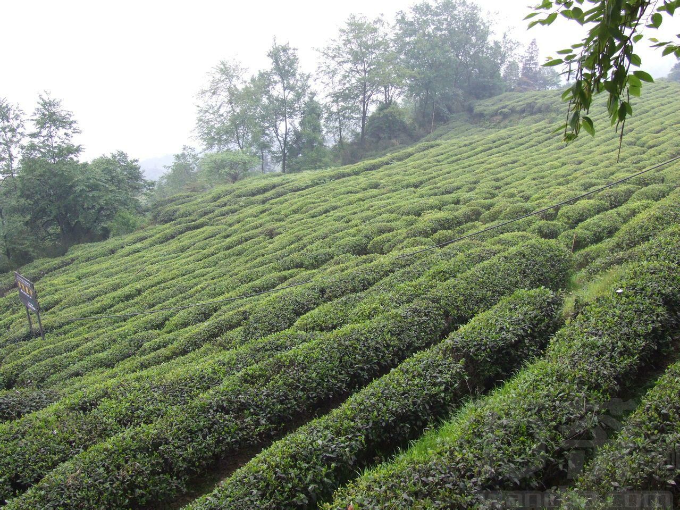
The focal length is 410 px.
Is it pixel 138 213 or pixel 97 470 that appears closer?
pixel 97 470

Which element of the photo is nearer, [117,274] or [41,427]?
[41,427]

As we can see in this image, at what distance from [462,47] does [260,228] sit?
1591 inches

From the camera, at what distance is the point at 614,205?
510 inches

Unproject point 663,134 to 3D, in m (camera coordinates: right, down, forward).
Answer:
(15.93, -5.91, 20.12)

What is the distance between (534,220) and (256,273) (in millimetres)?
9221

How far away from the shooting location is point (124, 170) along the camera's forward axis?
28.5 m

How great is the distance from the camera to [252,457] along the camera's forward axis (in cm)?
602

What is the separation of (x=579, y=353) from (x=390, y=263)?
22.5 feet

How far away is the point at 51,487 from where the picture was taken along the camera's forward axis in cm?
514

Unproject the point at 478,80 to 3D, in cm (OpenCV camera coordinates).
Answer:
(1656, -2082, 4881)

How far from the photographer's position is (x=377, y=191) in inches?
875

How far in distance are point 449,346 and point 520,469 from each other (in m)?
2.56

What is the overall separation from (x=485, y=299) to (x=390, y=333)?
7.19ft

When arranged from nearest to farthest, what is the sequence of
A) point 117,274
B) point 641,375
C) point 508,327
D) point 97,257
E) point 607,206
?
point 641,375
point 508,327
point 607,206
point 117,274
point 97,257

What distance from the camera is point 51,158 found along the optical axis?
86.3 ft

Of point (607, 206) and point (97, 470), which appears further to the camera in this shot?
point (607, 206)

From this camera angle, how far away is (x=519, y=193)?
16.1 metres

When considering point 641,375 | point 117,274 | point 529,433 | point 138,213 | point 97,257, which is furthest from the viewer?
point 138,213

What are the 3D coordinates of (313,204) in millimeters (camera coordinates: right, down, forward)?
(-1472, -2796, 22641)

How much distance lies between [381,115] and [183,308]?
3377 centimetres

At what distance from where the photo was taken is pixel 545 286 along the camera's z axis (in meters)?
8.87

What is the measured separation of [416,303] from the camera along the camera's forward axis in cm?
813
